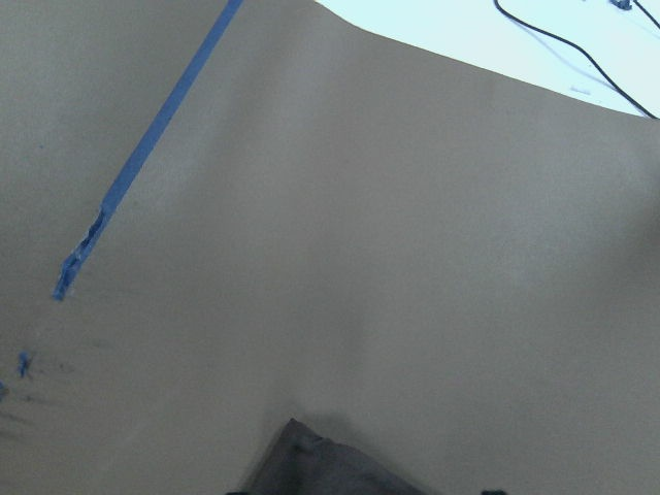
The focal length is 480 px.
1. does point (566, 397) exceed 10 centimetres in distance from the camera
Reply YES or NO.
YES
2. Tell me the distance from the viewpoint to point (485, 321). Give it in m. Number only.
0.274
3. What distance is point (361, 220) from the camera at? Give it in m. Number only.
0.293
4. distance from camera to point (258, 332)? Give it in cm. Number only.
25.8
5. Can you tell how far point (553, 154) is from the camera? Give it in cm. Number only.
32.9
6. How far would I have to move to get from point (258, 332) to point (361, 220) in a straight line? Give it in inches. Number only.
3.6
